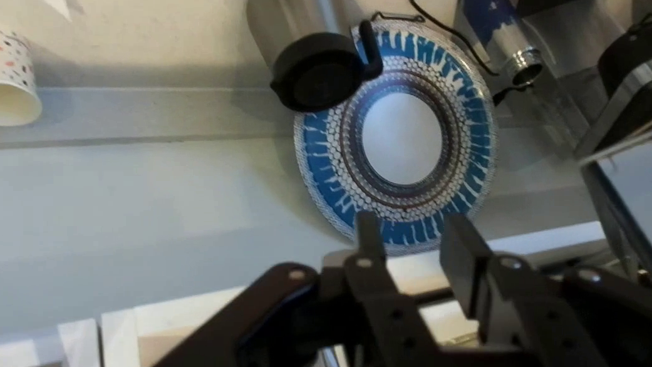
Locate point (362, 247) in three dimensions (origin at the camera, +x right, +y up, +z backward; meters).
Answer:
(0.011, -0.020, -0.139)

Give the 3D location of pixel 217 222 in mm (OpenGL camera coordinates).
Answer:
(-182, -65, -767)

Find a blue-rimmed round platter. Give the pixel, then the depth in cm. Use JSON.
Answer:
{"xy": [399, 229], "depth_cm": 82.3}

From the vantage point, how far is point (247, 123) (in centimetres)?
84.6

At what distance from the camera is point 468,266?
0.474 feet

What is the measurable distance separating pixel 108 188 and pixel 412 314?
2.381 ft

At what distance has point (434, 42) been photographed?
2.849 feet

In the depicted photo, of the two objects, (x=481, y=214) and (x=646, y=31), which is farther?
(x=481, y=214)

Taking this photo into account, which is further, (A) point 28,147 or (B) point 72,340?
(A) point 28,147

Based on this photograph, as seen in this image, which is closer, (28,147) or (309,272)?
(309,272)

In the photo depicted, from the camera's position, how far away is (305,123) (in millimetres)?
783

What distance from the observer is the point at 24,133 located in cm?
70.0

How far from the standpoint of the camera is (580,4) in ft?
3.143

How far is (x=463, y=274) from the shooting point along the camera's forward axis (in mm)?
149

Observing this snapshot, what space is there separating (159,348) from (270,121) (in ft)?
2.015

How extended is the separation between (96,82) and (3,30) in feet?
0.481

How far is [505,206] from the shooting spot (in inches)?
41.67

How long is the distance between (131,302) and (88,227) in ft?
0.438
